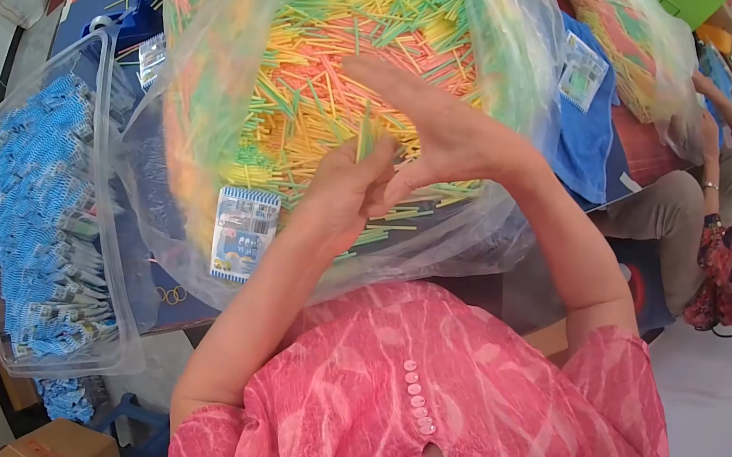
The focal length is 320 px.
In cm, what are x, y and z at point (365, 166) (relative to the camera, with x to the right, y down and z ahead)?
(0.0, -5.5, 27.8)

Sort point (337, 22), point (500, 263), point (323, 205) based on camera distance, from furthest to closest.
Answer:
1. point (500, 263)
2. point (337, 22)
3. point (323, 205)

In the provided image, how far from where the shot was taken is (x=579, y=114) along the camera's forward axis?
0.47m

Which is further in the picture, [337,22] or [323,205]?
[337,22]

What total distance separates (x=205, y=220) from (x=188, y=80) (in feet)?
0.57

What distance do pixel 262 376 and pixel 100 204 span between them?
9.46 inches

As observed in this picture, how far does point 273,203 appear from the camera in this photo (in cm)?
34.8

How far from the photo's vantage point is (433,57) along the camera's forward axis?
38.9 centimetres

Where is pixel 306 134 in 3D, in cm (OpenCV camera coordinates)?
(-7.1, -11.5, 37.7)

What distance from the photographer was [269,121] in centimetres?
36.1

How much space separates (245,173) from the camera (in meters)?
0.36

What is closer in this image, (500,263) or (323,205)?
(323,205)

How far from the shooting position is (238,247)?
34.3 centimetres

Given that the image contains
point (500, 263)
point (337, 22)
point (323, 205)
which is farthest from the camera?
point (500, 263)

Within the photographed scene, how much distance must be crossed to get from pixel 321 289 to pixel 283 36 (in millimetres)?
309

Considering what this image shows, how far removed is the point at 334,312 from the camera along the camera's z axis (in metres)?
0.33

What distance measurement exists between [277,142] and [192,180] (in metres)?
0.12

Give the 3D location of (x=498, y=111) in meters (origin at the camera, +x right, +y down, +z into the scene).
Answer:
(0.170, -0.148, 0.363)

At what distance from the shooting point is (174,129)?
1.076 ft

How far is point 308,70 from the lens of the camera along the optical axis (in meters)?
0.37

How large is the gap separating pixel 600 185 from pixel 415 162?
41.9 cm

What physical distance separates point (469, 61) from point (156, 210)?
452 millimetres
